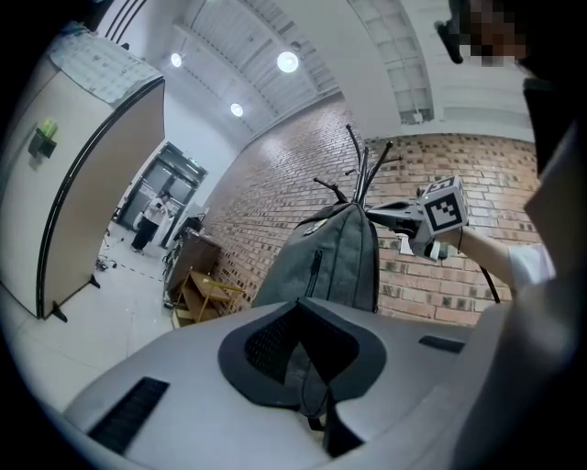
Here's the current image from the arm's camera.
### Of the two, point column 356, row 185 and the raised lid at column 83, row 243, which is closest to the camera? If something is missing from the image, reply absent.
absent

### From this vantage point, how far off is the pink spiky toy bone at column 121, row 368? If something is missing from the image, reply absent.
absent

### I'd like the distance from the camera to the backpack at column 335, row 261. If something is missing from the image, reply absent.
I'd estimate 0.7 ft.

